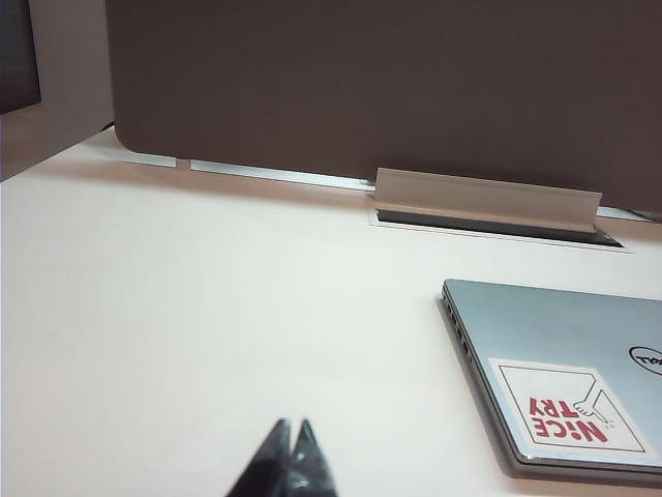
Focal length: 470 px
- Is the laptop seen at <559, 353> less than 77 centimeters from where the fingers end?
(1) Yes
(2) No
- (1)
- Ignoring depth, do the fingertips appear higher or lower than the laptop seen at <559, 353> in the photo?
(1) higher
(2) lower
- (2)
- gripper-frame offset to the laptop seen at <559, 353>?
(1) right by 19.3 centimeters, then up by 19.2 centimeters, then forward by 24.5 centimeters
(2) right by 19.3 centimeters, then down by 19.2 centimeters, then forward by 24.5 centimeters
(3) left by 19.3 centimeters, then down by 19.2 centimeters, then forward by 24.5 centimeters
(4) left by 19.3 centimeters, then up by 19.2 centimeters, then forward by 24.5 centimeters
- (2)
